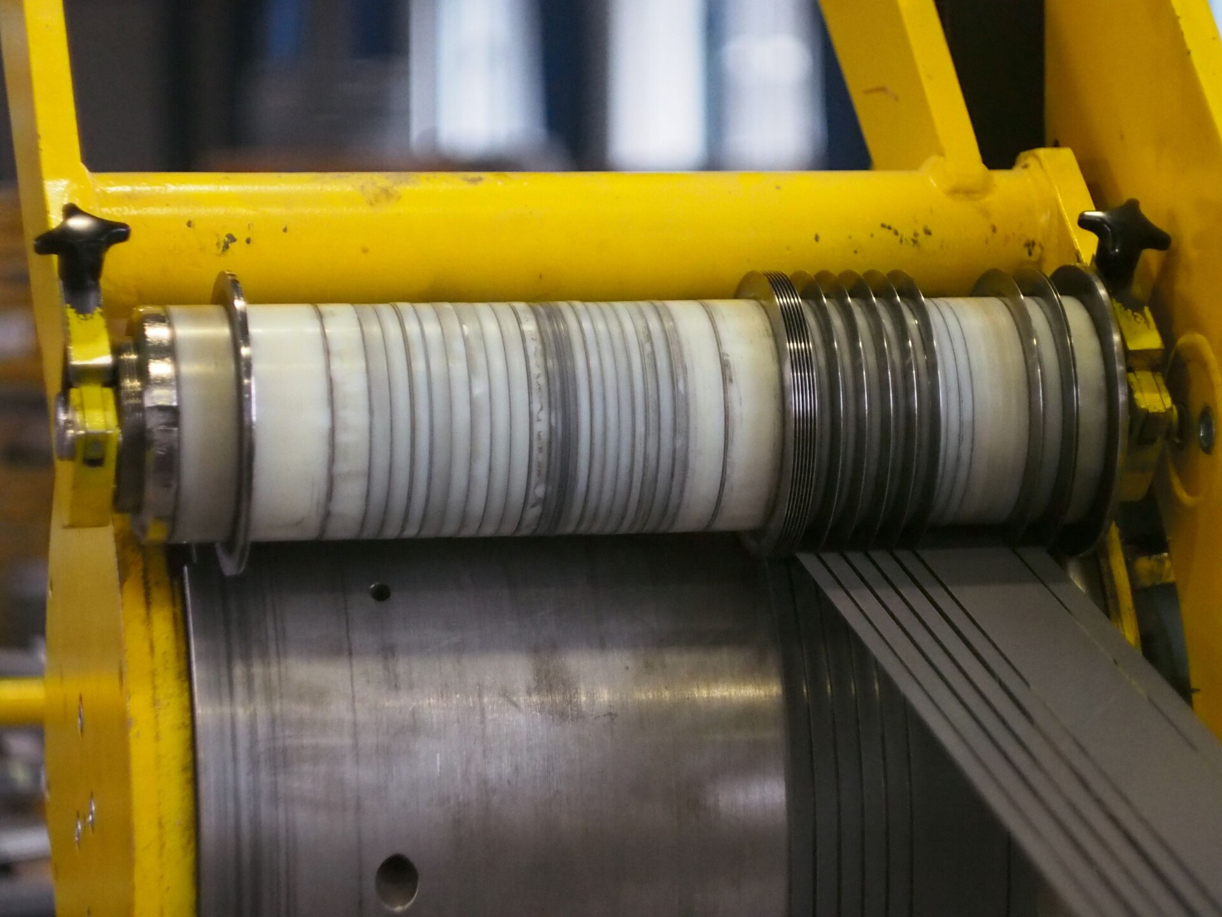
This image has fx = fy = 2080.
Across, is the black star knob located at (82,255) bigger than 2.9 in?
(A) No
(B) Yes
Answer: (A) No
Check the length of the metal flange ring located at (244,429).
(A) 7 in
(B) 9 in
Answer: (A) 7 in
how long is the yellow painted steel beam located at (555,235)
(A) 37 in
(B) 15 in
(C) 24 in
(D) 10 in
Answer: (C) 24 in
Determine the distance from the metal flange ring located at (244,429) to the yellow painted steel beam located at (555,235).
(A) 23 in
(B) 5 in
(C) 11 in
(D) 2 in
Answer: (C) 11 in
